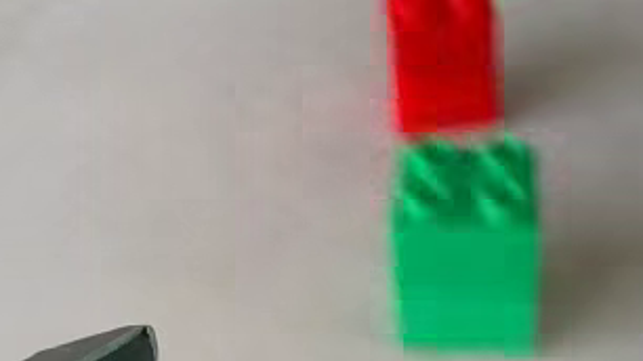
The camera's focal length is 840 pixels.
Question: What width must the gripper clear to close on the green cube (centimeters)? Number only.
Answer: 3.0

